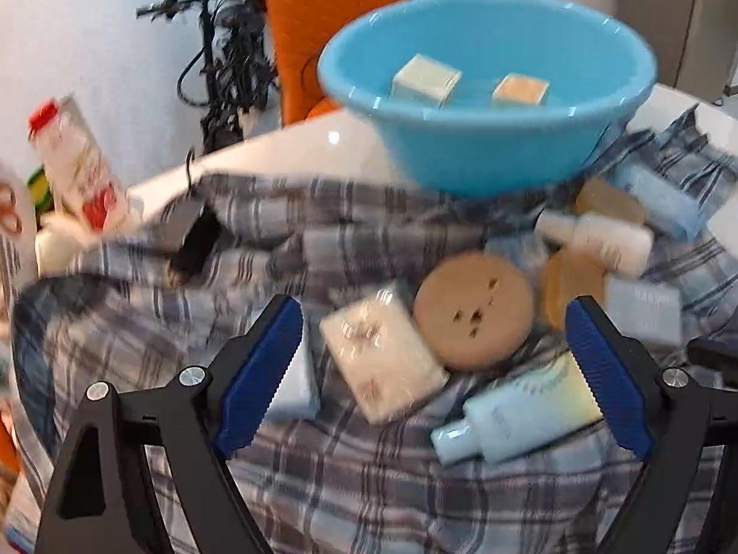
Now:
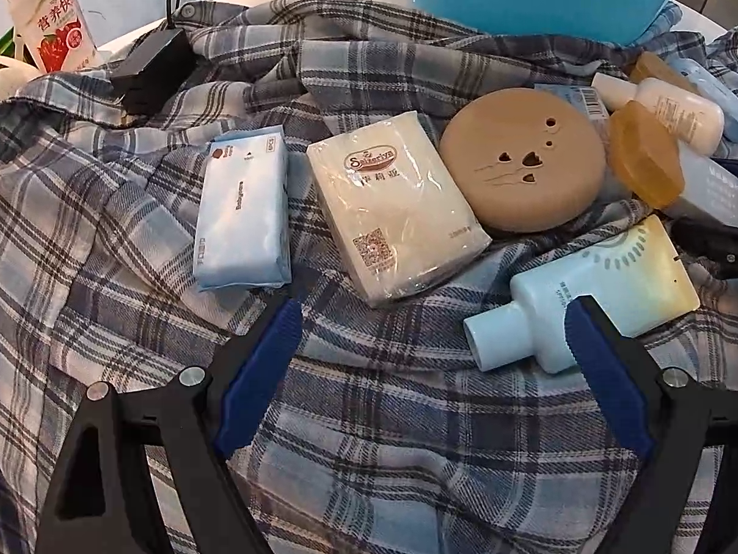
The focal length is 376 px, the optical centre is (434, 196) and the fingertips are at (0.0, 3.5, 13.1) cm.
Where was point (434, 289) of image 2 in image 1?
[412, 412]
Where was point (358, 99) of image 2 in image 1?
[351, 277]
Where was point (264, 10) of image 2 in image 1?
[270, 186]
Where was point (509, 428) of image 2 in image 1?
[466, 496]
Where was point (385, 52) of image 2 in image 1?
[366, 237]
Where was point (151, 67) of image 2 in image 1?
[188, 240]
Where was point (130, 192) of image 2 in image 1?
[195, 352]
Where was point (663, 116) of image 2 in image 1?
[592, 253]
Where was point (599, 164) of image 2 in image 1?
[528, 314]
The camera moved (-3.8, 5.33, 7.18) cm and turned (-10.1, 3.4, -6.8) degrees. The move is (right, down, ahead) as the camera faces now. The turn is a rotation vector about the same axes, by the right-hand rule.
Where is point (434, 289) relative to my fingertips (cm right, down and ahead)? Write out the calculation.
Same point in image 1: (412, 412)
Lens distortion: too large to triangulate
Estimated depth ≈ 14.1 cm
Right of the camera = (x − centre x) × depth ÷ focal length = (434 − 434) × 14.1 ÷ 376 = 0.0 cm
Down from the camera = (y − centre y) × depth ÷ focal length = (289 − 196) × 14.1 ÷ 376 = 3.5 cm
From the fingertips = (right, down, depth) − fingertips = (0.0, 3.5, 14.1) − (0.0, 3.5, 13.1) = (0.0, 0.0, 1.0) cm
Would closing now pinch that exact spot? maybe
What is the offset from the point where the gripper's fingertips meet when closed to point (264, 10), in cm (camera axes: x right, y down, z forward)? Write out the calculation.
Same point in image 1: (270, 186)
Lens distortion: too large to triangulate
Estimated depth ≈ 22.9 cm
Right of the camera ≈ -12.3 cm
Down from the camera ≈ -13.5 cm
From the fingertips = (right, down, depth) − fingertips = (-12.3, -13.5, 22.9) − (0.0, 3.5, 13.1) = (-12.3, -17.0, 9.8) cm
Would closing now pinch that exact spot? no
